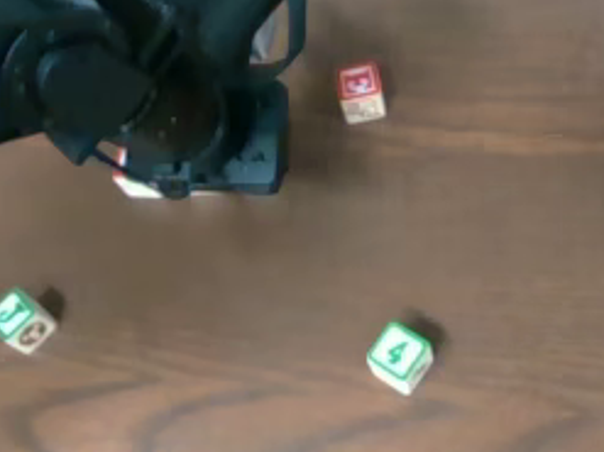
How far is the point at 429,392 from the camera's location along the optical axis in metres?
0.50

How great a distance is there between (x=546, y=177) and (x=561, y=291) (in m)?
0.08

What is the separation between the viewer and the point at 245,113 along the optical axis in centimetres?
47.2

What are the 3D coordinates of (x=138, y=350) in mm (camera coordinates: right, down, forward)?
(-113, 87, 554)

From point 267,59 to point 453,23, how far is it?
0.719 feet

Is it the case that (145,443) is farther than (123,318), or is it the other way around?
(123,318)

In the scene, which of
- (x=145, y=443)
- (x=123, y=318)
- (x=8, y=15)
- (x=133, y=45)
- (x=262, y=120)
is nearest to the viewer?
(x=8, y=15)

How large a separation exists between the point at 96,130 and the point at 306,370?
23.5cm

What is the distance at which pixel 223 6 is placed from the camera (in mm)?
379

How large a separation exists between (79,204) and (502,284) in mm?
325

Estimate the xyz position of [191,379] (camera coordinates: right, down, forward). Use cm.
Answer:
(-7.3, 10.4, 53.6)

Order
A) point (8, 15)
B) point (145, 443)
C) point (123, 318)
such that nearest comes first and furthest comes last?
point (8, 15) < point (145, 443) < point (123, 318)

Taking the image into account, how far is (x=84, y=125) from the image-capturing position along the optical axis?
34.8 cm

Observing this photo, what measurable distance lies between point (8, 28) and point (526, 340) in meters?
0.35

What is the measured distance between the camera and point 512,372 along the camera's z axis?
48.9 cm

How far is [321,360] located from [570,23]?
314 mm

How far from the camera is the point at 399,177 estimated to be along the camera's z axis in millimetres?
566

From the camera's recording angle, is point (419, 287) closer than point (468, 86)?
Yes

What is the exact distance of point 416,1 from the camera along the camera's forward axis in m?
0.63

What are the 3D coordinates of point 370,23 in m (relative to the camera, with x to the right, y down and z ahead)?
(0.055, -0.162, 0.633)

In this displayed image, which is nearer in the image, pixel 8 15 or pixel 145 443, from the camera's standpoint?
pixel 8 15

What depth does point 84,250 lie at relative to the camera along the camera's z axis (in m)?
0.60

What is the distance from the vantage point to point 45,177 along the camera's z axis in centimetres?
63.8
